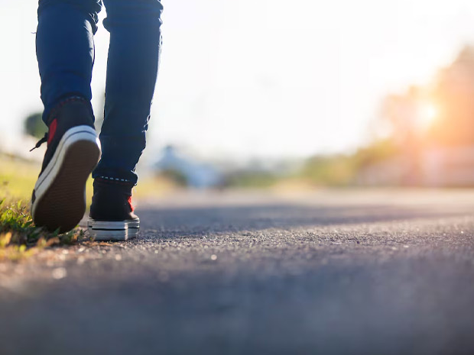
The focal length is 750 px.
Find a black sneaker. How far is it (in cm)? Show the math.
Location: (66, 166)
Endpoints: (53, 229), (79, 99)
Span in the image = √((79 - 53)² + (229 - 99)²) = 133 px
Actual span ≈ 21.0 cm
Depth = focal length × actual span / span in the image = 750 × 21.0 / 133 = 118.4 cm
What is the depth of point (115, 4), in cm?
134.0
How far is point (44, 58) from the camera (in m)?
1.26
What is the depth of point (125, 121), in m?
1.35
